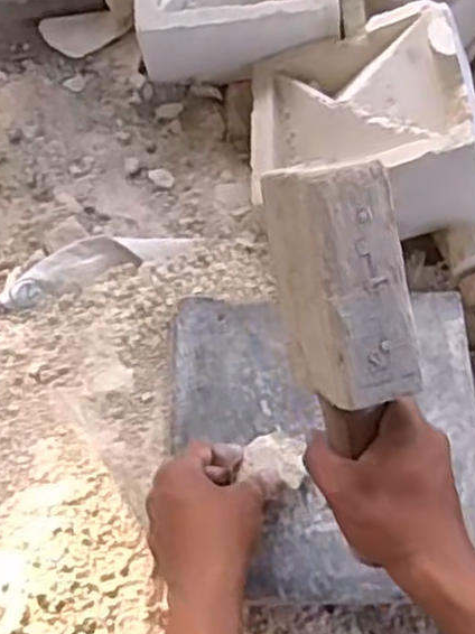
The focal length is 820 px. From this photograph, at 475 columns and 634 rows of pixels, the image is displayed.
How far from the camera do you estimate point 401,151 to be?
0.689m

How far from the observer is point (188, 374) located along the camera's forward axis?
66.9 centimetres

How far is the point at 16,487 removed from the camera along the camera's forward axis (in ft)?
2.096

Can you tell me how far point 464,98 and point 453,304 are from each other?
7.17 inches

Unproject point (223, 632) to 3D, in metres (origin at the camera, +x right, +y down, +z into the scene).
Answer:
(-0.008, 0.169, 0.445)

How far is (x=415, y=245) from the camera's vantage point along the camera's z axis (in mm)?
800

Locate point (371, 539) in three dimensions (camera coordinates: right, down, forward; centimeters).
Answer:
(7.6, 12.7, 47.5)

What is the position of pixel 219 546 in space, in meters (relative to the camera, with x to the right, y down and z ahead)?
(-0.011, 0.138, 0.498)

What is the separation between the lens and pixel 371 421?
0.502 m

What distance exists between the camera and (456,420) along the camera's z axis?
2.150 feet

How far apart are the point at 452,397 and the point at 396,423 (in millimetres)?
182

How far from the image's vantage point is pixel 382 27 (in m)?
0.787

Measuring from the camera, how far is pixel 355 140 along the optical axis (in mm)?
748

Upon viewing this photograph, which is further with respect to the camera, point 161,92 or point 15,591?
point 161,92

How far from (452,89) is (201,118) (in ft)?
0.865

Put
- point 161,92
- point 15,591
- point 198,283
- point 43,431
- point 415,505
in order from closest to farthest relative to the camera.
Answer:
point 415,505 → point 15,591 → point 43,431 → point 198,283 → point 161,92

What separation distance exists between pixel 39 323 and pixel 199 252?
16.1 centimetres

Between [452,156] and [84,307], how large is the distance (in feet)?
1.112

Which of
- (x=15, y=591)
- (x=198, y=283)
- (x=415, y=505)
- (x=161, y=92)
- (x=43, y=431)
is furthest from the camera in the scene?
(x=161, y=92)

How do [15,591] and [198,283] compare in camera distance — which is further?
[198,283]

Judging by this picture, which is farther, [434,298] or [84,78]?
[84,78]

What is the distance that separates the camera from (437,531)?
458mm

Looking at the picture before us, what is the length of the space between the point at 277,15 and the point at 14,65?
0.986 feet
